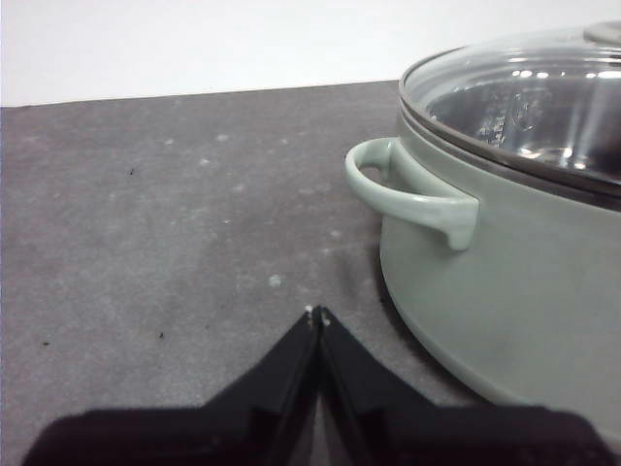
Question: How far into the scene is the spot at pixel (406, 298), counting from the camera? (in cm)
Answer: 24.7

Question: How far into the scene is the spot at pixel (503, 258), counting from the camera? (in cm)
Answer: 18.0

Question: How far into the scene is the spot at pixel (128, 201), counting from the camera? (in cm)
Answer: 43.5

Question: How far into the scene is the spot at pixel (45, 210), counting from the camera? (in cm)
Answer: 42.7

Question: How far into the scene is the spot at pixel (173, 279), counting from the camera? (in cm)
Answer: 33.2

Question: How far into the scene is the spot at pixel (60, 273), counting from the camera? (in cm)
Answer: 34.5

